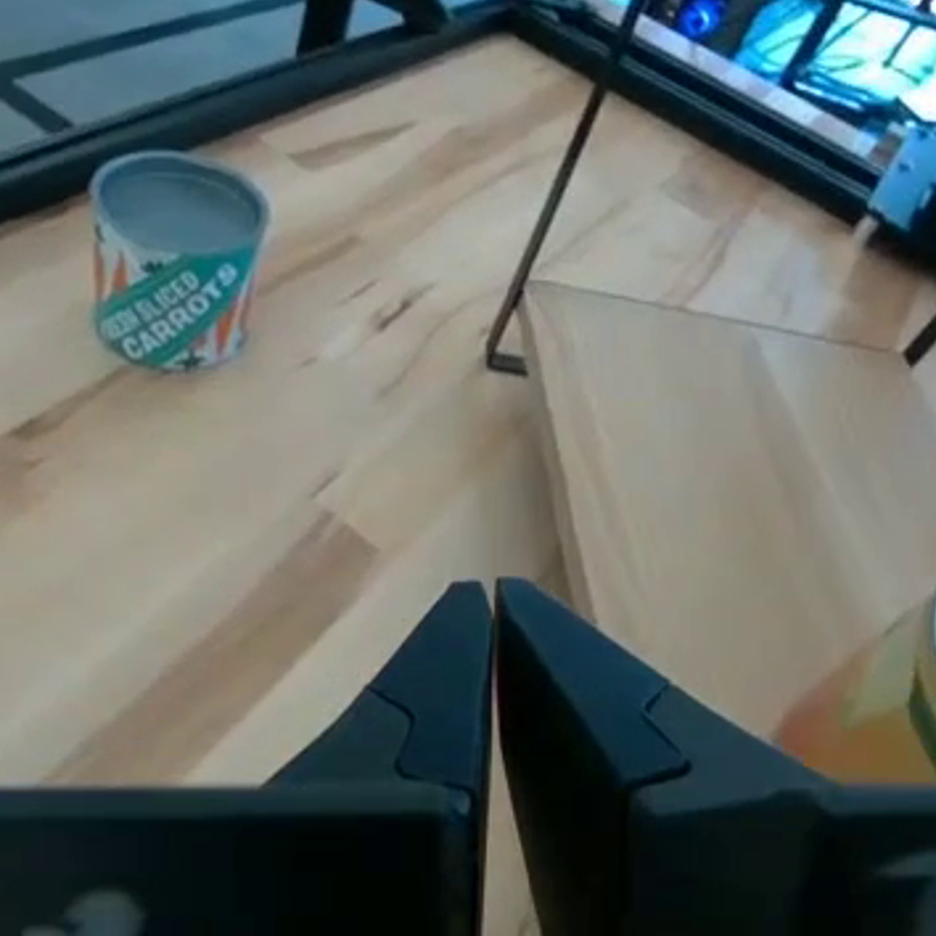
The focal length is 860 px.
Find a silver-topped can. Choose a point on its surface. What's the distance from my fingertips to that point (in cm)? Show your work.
Where the fingertips would meet: pixel (490, 618), depth ≈ 11.0 cm
Silver-topped can: pixel (175, 207), depth ≈ 32.4 cm
Forward = object depth - fingertip depth = 32.4 - 11.0 = 21.4 cm
Right of the fingertips ≈ -9.9 cm
Down from the fingertips ≈ -11.8 cm
Straight-line distance = √(forward² + right² + down²) = √(21.4² + (-9.9)² + (-11.8)²) = 26.4 cm
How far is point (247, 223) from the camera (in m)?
0.33
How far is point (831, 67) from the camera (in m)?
2.69
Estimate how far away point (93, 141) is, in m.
0.40
